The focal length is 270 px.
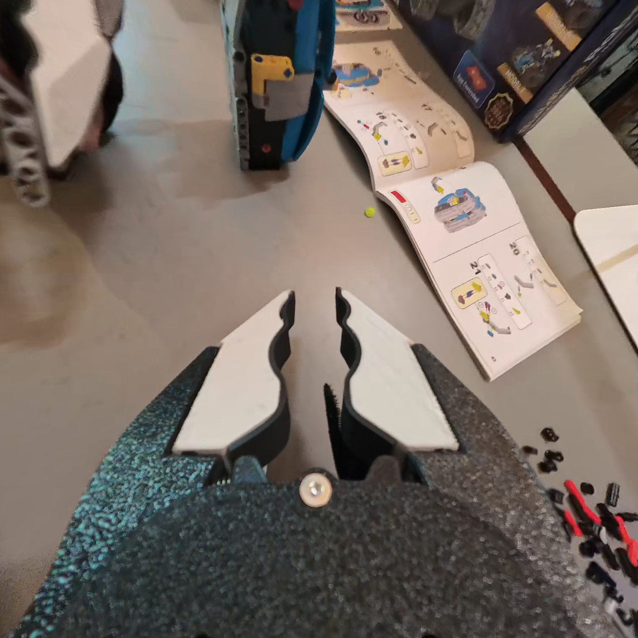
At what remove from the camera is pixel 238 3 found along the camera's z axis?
0.418 feet

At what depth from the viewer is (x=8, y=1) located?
9.9 centimetres

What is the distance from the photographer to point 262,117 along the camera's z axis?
0.182m

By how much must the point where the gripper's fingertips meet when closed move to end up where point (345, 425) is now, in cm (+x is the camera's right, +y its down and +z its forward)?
(0.8, 4.5, -7.6)

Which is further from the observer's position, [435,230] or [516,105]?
[516,105]

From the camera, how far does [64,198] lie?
0.596 feet

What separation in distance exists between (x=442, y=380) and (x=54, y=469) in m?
0.194

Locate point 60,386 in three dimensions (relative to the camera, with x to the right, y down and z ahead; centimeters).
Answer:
(-14.5, 3.8, 15.1)

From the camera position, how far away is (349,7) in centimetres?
31.4

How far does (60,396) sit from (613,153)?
2.014ft

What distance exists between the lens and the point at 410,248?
233mm

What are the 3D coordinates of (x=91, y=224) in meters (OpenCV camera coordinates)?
(-0.153, -0.064, 0.181)

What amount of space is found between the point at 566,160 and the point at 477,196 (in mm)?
177

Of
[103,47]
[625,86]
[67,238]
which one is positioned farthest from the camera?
[625,86]

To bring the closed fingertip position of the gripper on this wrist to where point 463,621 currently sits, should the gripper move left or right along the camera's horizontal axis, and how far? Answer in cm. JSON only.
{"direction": "right", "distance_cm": 2.1}

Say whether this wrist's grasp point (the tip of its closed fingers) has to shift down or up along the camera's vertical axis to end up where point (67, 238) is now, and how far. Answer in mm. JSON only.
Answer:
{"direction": "up", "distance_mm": 38}

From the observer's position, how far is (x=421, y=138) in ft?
0.827

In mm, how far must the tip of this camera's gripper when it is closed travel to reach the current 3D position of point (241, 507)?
115

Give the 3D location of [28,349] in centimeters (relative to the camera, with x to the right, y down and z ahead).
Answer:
(-16.6, 1.7, 15.2)

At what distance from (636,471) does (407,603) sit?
0.309m

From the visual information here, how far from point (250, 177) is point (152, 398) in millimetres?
179

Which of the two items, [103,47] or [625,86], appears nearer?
[103,47]

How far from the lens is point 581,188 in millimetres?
308

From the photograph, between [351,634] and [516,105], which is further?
[516,105]

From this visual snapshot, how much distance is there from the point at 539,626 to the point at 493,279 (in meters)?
0.247

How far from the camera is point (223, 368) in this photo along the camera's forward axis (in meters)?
0.085

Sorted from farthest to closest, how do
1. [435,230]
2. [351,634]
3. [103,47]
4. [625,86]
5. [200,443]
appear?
[625,86] → [435,230] → [103,47] → [200,443] → [351,634]
